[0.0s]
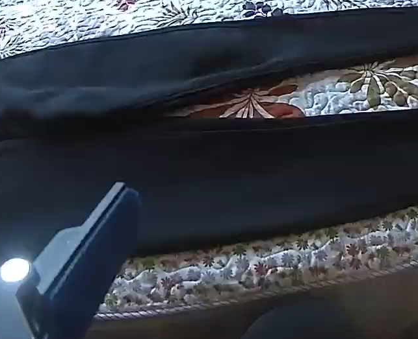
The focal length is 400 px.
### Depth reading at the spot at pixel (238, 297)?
approximately 38.2 cm

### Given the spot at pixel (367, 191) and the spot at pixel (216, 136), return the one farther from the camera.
the spot at pixel (216, 136)

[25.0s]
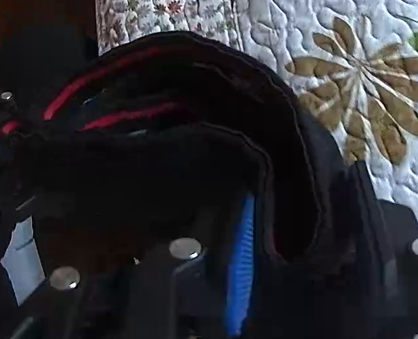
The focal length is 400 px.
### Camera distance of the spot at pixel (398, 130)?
approximately 32.3 cm

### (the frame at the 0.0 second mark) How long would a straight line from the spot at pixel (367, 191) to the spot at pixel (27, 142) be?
approximately 42.9 cm

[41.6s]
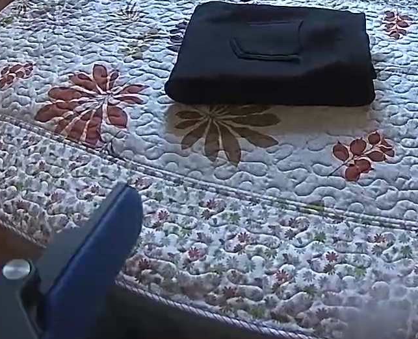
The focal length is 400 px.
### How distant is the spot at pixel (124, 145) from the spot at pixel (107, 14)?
approximately 35.1 cm

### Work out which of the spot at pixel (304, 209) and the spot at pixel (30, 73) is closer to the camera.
the spot at pixel (304, 209)

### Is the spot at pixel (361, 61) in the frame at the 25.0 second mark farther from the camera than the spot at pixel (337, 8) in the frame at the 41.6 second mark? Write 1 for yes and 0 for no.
0

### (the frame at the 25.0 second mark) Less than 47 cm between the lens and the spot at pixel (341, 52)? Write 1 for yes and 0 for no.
1

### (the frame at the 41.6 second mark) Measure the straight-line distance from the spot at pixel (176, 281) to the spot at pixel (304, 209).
approximately 17.2 cm

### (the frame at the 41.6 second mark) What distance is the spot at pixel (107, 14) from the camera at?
approximately 75.5 cm

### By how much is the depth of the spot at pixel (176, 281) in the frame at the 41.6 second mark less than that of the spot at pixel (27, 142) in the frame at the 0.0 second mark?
6.8 cm

